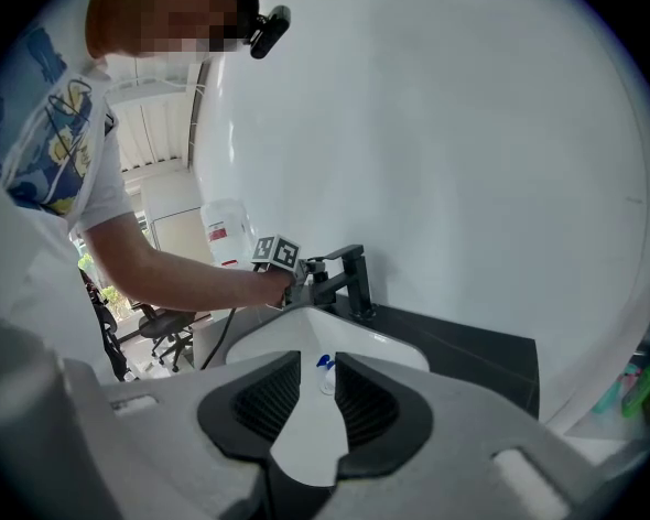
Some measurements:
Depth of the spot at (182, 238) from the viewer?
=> Approximately 216.8 centimetres
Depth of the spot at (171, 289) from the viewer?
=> Approximately 19.4 centimetres
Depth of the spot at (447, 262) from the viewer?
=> Approximately 29.3 centimetres
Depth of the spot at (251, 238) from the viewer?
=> Approximately 99.1 centimetres
